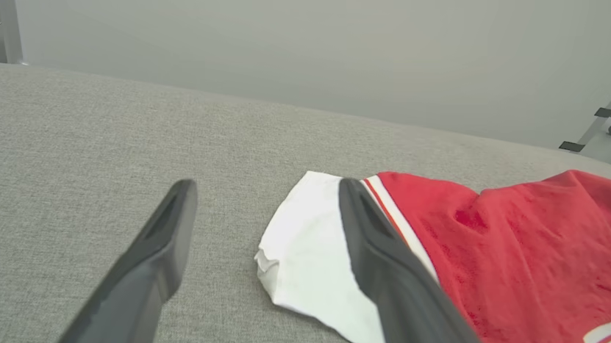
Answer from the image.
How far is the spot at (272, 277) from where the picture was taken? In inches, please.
8.5 inches
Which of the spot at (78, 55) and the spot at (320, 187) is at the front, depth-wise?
the spot at (320, 187)
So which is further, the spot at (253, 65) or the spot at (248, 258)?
the spot at (253, 65)
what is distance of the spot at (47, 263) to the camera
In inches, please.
7.2 inches
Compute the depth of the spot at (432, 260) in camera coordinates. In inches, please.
10.0 inches
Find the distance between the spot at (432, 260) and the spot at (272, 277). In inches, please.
4.4 inches
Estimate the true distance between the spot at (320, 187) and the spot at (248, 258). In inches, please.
3.7 inches
